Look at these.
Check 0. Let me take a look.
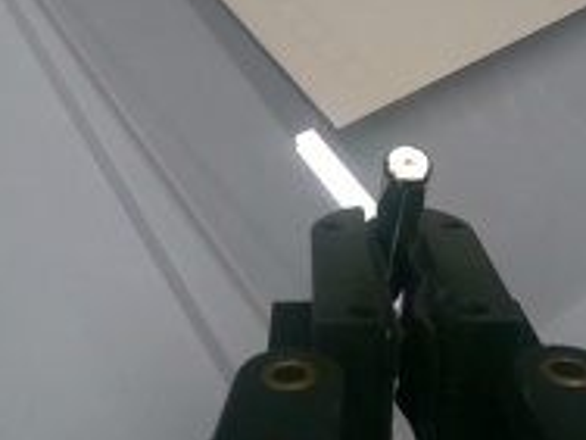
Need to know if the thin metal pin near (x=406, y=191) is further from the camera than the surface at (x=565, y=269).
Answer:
no
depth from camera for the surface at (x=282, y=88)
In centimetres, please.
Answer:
19.7 cm
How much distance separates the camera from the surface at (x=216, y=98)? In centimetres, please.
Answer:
19.5 cm
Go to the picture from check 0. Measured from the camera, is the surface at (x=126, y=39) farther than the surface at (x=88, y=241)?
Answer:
yes
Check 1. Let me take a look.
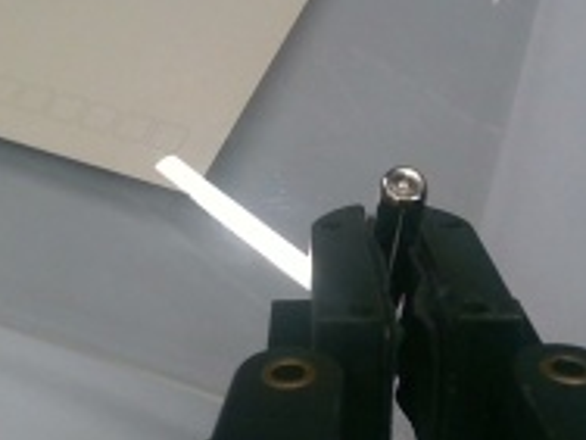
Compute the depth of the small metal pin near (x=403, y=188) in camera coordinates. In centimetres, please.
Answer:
9.6 cm
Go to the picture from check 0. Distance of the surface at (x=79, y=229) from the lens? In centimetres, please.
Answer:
17.3 cm
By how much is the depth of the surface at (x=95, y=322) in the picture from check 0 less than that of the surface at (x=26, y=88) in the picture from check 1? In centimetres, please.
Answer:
4.0 cm
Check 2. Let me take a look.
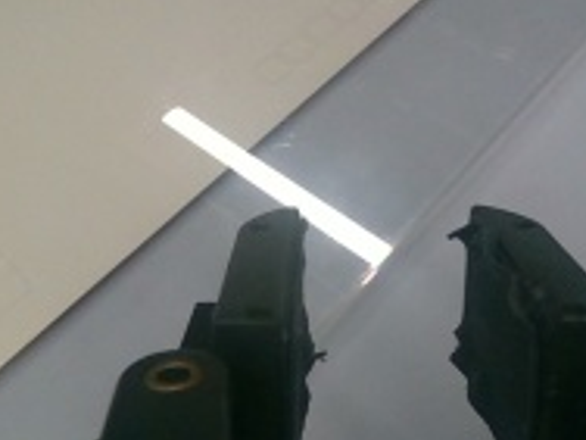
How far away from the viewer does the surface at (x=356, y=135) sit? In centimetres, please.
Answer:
17.8 cm
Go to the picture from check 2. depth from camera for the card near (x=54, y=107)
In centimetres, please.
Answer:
19.2 cm
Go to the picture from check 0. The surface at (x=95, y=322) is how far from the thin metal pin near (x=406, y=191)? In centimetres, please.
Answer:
9.5 cm
